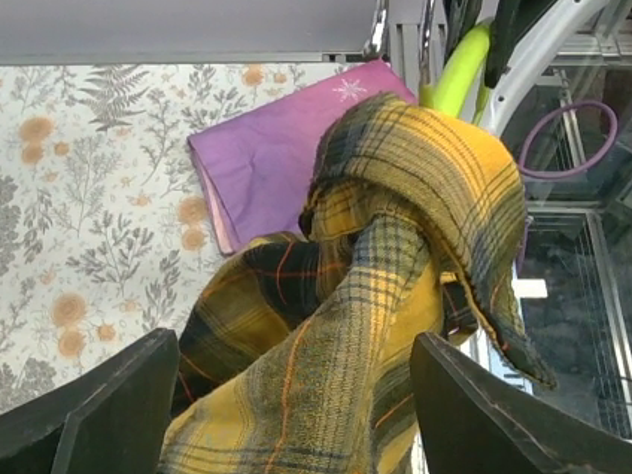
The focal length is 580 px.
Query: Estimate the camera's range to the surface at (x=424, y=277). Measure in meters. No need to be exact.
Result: It's about 0.16 m away.
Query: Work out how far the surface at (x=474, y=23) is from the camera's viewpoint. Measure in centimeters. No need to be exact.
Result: The surface at (x=474, y=23) sits about 24 cm away.
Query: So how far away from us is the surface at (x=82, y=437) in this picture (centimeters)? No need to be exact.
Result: 9 cm, roughly.
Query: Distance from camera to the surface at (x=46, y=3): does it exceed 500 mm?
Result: Yes.
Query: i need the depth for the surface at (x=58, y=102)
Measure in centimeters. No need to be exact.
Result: Close to 80 cm.
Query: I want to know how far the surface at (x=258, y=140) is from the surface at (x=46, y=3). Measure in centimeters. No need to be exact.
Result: It comes to 39 cm.
